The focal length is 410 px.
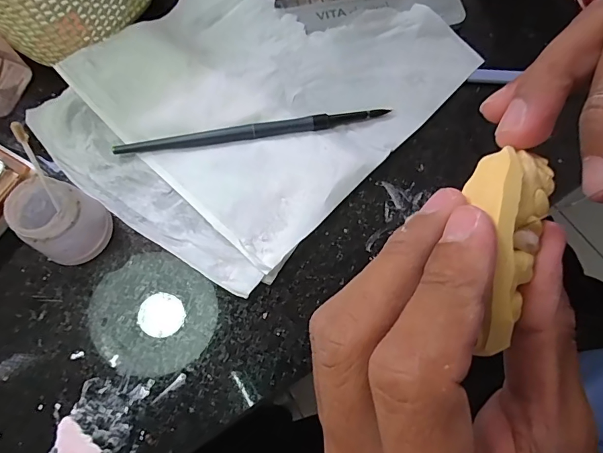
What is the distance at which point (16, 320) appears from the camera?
0.219 meters

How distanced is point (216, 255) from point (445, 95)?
17.1cm

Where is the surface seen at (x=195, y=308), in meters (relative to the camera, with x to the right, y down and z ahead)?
(-0.057, 0.044, 0.221)

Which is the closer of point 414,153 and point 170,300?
point 170,300

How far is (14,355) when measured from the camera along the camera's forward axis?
212 mm

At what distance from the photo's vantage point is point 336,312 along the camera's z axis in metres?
0.102

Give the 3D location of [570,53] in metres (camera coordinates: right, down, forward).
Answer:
(0.075, -0.048, 0.115)

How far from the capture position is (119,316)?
0.722ft

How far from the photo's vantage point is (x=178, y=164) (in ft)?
0.804

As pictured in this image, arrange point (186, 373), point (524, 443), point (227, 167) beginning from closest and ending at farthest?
point (524, 443), point (186, 373), point (227, 167)

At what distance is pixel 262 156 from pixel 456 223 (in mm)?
162

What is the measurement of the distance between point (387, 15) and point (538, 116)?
0.195m

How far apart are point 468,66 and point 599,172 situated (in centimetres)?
18.1

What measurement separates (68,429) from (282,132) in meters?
0.193

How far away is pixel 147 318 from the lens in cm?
21.9

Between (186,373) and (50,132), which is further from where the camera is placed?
(50,132)

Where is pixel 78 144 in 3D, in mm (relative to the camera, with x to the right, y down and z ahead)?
(-136, -50, 251)

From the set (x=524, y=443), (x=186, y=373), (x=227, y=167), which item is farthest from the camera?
(x=227, y=167)

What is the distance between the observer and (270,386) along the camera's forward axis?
20.5 cm

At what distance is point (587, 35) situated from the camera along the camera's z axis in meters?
0.116

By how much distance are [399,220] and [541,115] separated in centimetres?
12.5

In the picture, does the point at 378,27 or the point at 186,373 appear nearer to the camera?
the point at 186,373

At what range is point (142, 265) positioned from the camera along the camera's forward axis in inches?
9.02
